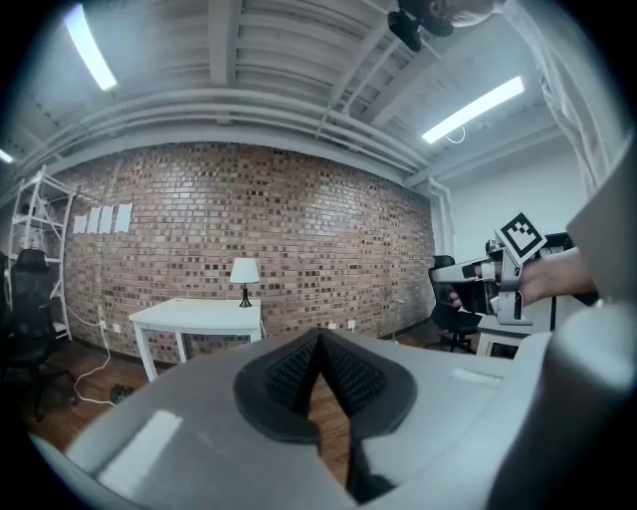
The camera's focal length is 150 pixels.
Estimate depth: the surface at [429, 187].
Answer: 204.1 cm
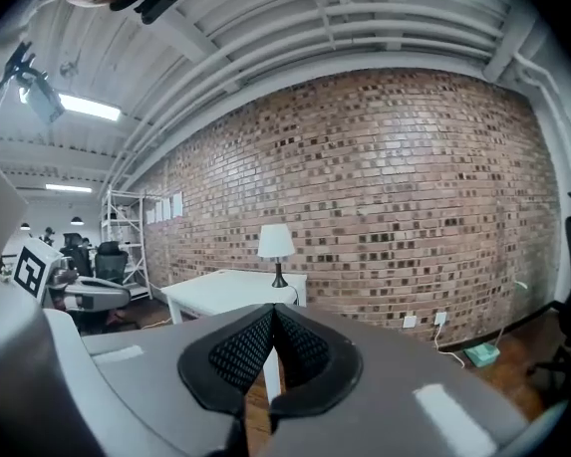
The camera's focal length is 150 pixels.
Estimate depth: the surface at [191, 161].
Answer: 152.0 cm
